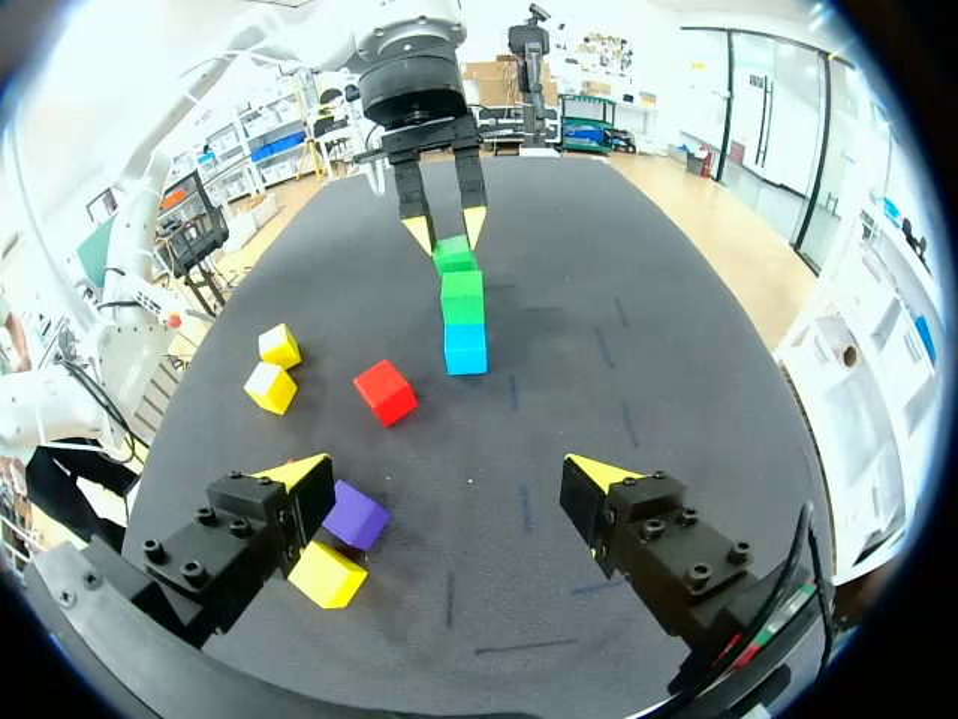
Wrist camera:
Distance of the red cube at (383, 388) from the lens in centimetres? Reply in plain English.
=> From the viewpoint of this photo, the red cube at (383, 388) is 21 centimeters away.
How wide is the green cube at (464, 300), for grasping purposes in centimetres? Reply in plain English.
=> Width-wise, the green cube at (464, 300) comes in at 3 centimeters.
Planning a pinch grasp: is the red cube at (383, 388) narrower than the 2 centimeters finger gap? (Y/N)
=> N.
Would you say the purple cube at (357, 520) or the green cube at (464, 300) is farther from the camera? Reply in plain English.
=> Of the purple cube at (357, 520) and the green cube at (464, 300), the camera is farther from the green cube.
